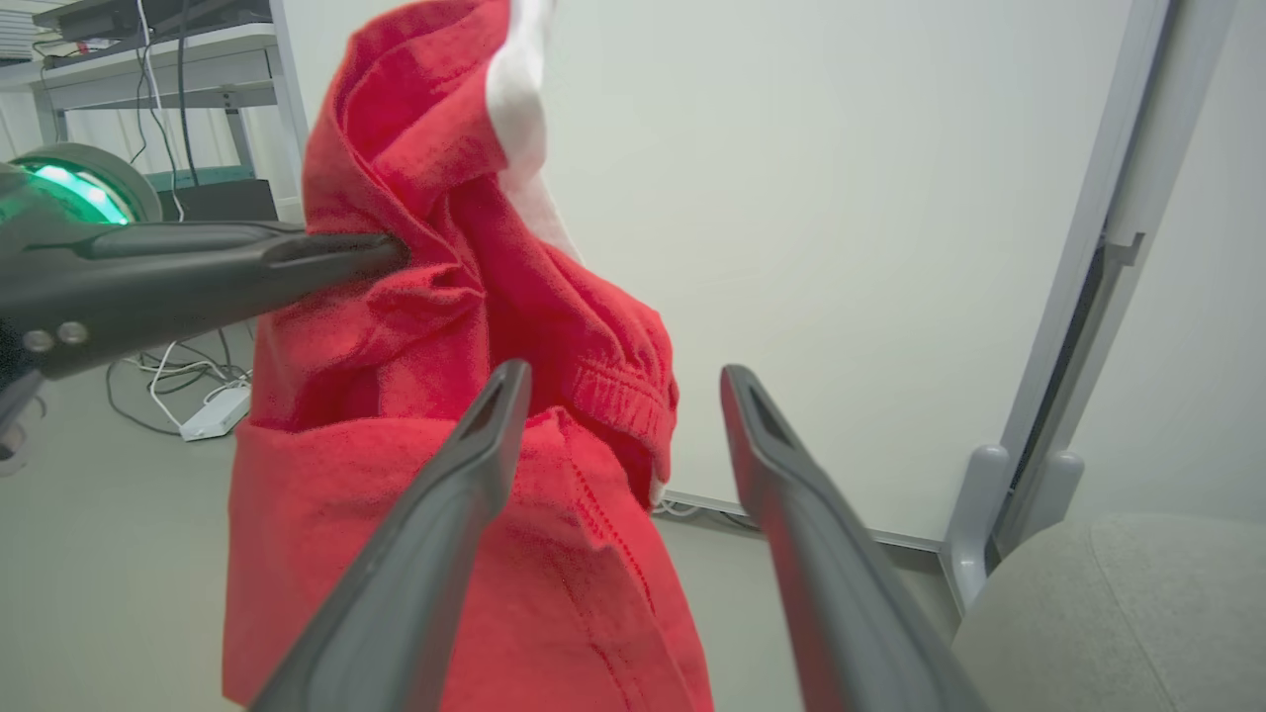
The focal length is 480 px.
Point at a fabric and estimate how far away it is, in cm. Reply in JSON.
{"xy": [380, 354], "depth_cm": 11.2}
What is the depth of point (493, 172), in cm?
10.7
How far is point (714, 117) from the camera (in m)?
0.532
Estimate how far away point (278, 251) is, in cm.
10.4
